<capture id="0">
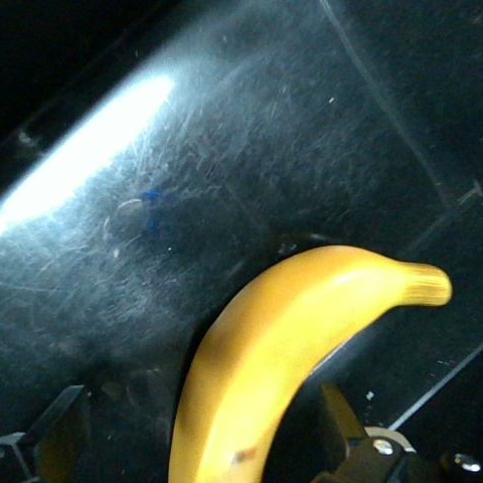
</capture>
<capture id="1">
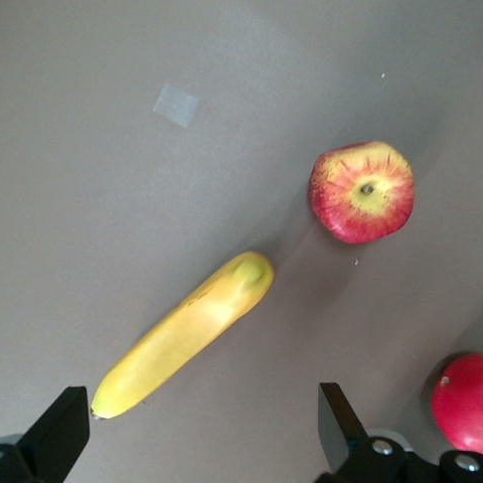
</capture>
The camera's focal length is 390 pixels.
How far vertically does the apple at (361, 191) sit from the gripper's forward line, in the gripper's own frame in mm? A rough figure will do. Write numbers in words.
Up eighty-nine millimetres

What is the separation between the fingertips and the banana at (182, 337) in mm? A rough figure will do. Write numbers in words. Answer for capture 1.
One hundred twenty-six millimetres

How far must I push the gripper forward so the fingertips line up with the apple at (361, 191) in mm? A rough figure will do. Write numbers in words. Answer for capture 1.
Ninety-seven millimetres

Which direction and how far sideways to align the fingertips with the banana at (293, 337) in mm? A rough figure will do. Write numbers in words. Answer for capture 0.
Right thirty-three millimetres

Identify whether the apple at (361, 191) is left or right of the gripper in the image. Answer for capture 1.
Right

